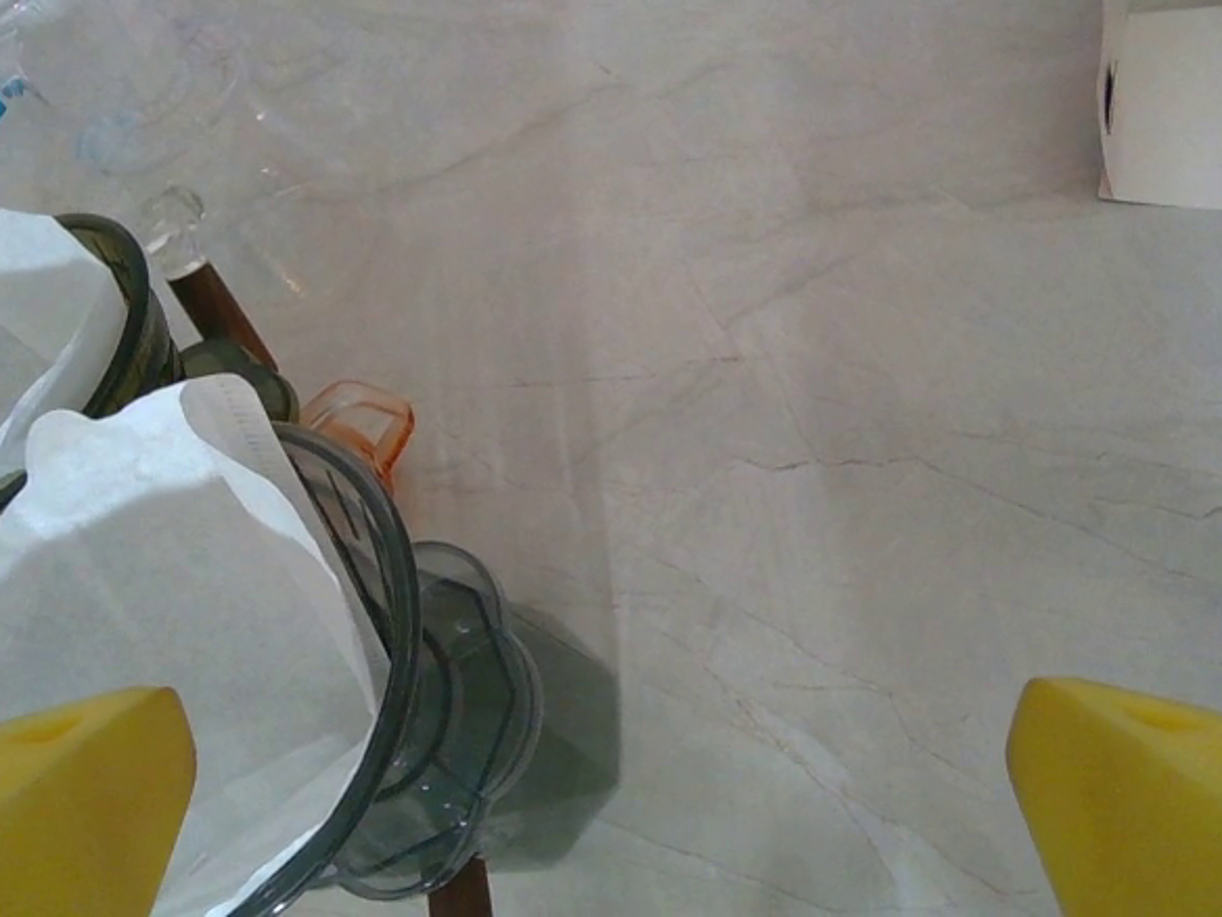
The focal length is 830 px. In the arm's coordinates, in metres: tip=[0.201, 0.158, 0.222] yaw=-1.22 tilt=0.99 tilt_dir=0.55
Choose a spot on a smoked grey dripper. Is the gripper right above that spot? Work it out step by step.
Smoked grey dripper: pixel (436, 717)
Spot straight below the gripper: (782, 815)
Gap right in the image ~ -0.078 m
Gap up in the image ~ 0.021 m
Image right, in the arm's axes = (cos(yaw), sin(yaw)) = (cos(-1.22), sin(-1.22)) = (0.344, -0.939)
Image up, in the arm's axes = (-sin(yaw), cos(yaw)) = (0.939, 0.344)
Move = gap right * image right + gap up * image up = -0.078 * (0.344, -0.939) + 0.021 * (0.939, 0.344) = (-0.007, 0.080) m
Target = tip + move = (0.201, 0.158) + (-0.007, 0.080) = (0.194, 0.238) m
Length of the move = sqrt((-0.007)**2 + 0.080**2) = 0.080 m
Lined up (within 0.02 m)? 0.080 >= 0.02, so no
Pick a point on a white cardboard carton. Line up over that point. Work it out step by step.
White cardboard carton: pixel (1179, 82)
Spot straight below the gripper: (782, 815)
Gap right in the image ~ 0.193 m
Gap up in the image ~ 0.267 m
Image right, in the arm's axes = (cos(yaw), sin(yaw)) = (cos(-1.22), sin(-1.22)) = (0.344, -0.939)
Image up, in the arm's axes = (-sin(yaw), cos(yaw)) = (0.939, 0.344)
Move = gap right * image right + gap up * image up = 0.193 * (0.344, -0.939) + 0.267 * (0.939, 0.344) = (0.317, -0.089) m
Target = tip + move = (0.201, 0.158) + (0.317, -0.089) = (0.518, 0.069) m
Length of the move = sqrt(0.317**2 + (-0.089)**2) = 0.329 m
Lined up before moving (within 0.02 m)? 0.329 >= 0.02, so no
